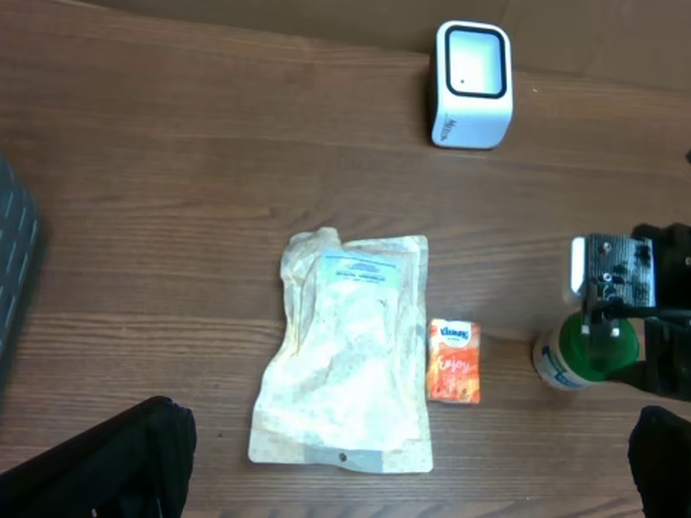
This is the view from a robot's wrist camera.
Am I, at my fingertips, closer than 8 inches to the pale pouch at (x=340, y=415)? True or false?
false
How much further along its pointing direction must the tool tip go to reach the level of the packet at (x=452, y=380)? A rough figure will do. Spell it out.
eleven inches
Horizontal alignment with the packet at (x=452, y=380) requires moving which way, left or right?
right
